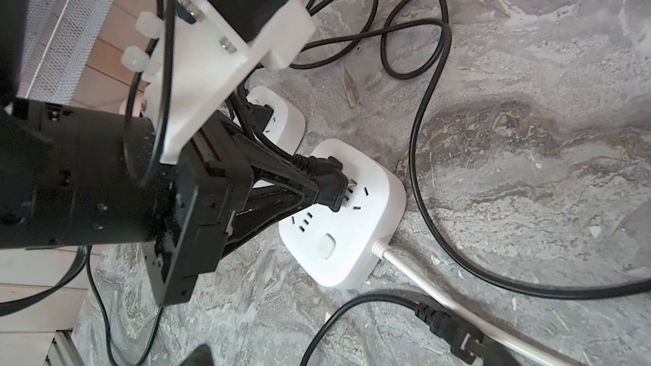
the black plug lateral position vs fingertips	right 6.4 centimeters
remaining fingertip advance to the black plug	7.4 centimeters
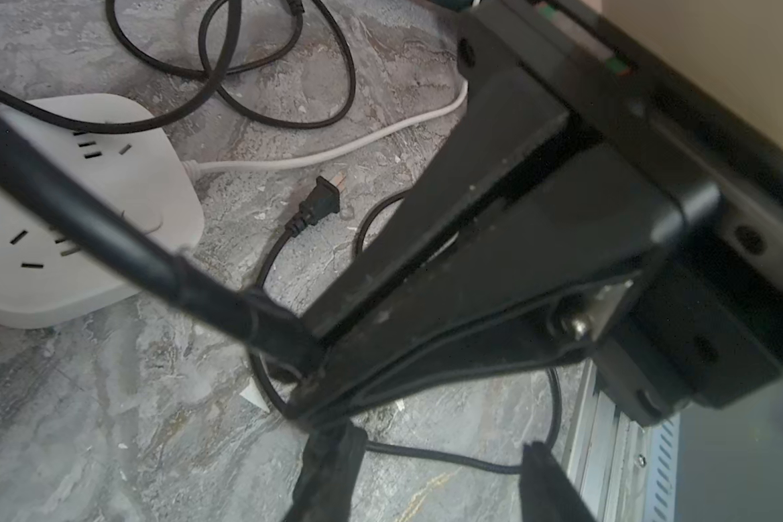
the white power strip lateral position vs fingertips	left 17.2 centimeters
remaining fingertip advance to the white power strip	9.5 centimeters
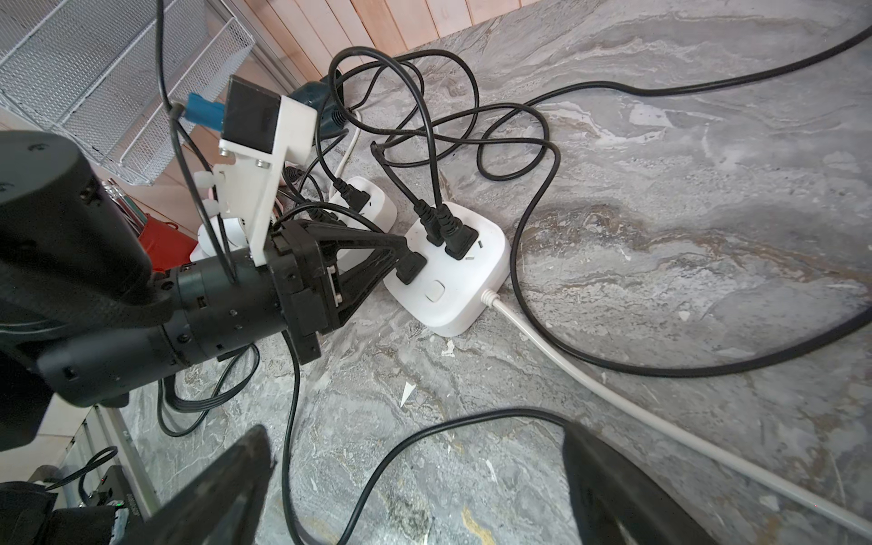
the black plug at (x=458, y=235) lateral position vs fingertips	right 3.0 centimeters
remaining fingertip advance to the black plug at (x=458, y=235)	16.7 centimeters
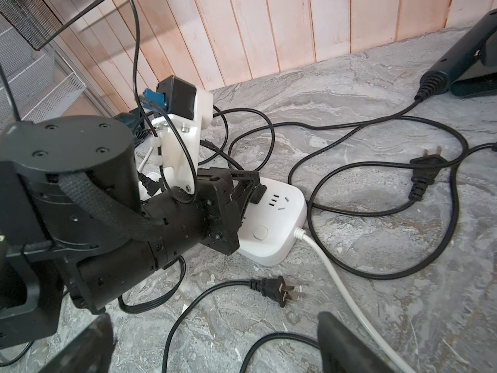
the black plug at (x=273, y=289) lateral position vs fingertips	right 5.7 centimeters
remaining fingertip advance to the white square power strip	16.9 centimeters
